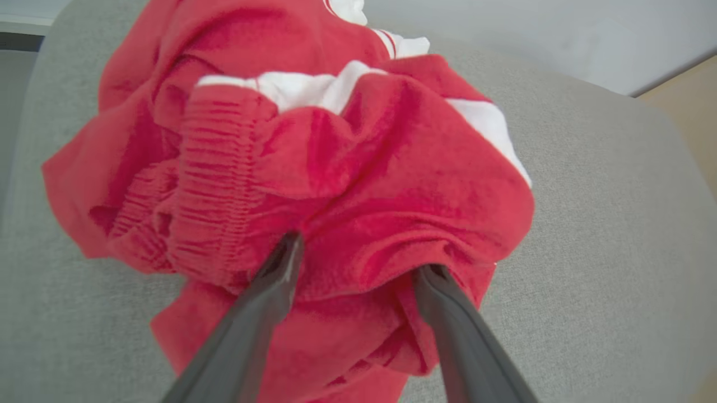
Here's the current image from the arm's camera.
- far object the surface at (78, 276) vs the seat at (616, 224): seat at (616, 224)
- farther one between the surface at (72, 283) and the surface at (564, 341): surface at (564, 341)
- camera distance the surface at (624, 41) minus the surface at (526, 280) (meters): 0.304
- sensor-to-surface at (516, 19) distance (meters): 0.455
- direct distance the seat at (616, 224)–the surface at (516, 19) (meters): 0.416
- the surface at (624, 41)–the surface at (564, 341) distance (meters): 0.648
